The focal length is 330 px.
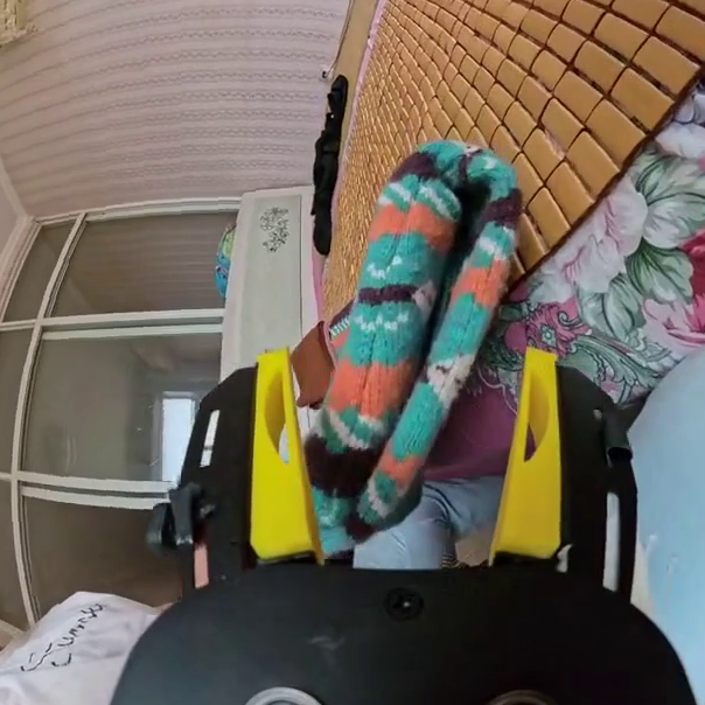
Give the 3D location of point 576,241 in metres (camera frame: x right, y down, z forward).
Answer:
(0.147, -0.075, 0.177)

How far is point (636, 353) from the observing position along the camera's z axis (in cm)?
15.6

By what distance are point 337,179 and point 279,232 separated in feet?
3.145

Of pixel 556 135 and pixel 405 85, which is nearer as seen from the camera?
pixel 556 135

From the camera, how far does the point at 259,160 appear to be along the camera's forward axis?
2.120m

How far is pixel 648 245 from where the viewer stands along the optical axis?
0.415 feet

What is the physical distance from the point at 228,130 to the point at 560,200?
2.420 metres

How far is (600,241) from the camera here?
0.158 meters

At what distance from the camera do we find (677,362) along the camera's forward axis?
133 millimetres

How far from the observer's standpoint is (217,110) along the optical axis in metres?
1.738

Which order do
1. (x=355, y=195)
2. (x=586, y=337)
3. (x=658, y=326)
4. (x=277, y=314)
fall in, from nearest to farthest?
(x=658, y=326) → (x=586, y=337) → (x=355, y=195) → (x=277, y=314)

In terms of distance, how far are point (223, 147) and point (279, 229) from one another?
74.8 cm

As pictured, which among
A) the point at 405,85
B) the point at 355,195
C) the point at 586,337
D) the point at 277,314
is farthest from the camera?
the point at 277,314

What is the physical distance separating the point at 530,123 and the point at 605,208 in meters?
0.104

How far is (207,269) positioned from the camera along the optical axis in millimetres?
2407

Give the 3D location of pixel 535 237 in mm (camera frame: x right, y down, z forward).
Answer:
(135, -87, 212)

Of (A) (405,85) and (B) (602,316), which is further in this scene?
(A) (405,85)

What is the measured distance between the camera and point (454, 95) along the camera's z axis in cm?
30.6

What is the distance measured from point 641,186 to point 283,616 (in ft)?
0.759

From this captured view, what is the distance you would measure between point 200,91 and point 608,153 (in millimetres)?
2410

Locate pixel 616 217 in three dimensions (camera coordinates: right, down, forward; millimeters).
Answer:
(153, -81, 142)

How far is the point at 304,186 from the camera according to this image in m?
2.323
